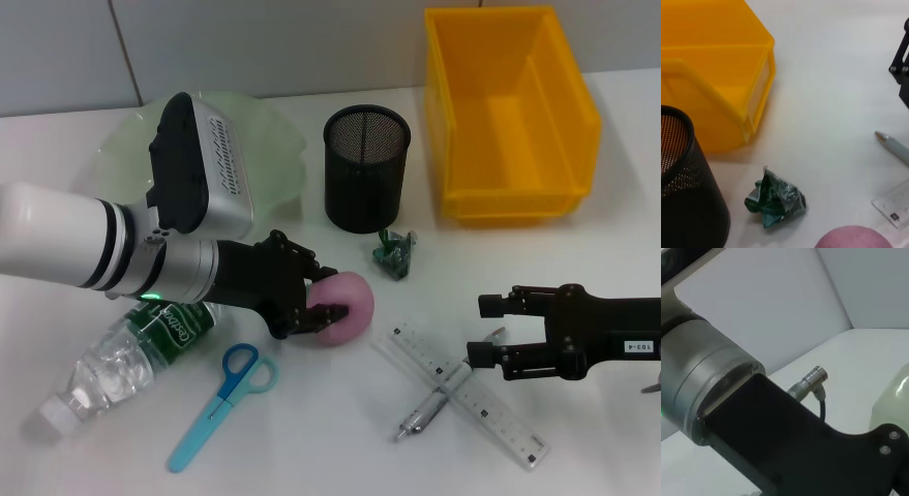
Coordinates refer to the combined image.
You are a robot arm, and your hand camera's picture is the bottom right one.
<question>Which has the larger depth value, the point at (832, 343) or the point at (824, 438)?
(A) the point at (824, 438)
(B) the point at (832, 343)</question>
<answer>B</answer>
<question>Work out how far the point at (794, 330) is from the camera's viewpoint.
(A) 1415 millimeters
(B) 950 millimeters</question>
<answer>B</answer>
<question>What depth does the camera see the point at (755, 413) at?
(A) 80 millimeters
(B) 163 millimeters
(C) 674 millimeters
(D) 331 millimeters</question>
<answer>D</answer>
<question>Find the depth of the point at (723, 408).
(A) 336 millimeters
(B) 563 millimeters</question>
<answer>A</answer>
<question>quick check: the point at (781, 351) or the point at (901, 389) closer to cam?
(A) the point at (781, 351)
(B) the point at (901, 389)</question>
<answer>B</answer>
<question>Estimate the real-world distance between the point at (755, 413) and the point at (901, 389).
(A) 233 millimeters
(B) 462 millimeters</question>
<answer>A</answer>
